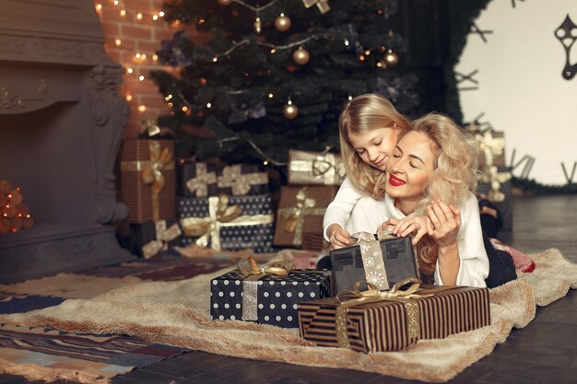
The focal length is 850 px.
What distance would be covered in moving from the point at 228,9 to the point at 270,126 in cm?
84

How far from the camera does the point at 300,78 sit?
217 inches

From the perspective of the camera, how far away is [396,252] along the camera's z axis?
2.86 metres

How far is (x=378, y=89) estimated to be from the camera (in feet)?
17.5

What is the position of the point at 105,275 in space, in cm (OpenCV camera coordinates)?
(-99, 45, 461)

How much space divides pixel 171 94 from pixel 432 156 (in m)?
2.71

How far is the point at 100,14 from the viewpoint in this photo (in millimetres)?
5457

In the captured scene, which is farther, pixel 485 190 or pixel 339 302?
pixel 485 190

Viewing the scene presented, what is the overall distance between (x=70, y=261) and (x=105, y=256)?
0.26m

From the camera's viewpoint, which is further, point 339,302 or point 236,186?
point 236,186

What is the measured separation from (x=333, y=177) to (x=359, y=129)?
6.48 ft

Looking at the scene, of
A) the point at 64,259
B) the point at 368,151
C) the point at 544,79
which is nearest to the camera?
the point at 368,151

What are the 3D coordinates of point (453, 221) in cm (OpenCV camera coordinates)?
(56, 10, 288)

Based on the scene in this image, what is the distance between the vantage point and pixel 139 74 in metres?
5.74

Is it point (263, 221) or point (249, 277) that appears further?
point (263, 221)

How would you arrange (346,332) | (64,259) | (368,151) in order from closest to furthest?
(346,332), (368,151), (64,259)

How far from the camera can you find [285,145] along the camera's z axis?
5578 mm

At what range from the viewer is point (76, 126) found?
503 centimetres

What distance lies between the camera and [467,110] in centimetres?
898

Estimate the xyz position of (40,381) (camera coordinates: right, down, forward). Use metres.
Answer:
(-0.75, 0.57, 2.57)

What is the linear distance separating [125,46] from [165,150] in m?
0.83

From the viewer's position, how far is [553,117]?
336 inches

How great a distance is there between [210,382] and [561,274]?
2.03 meters
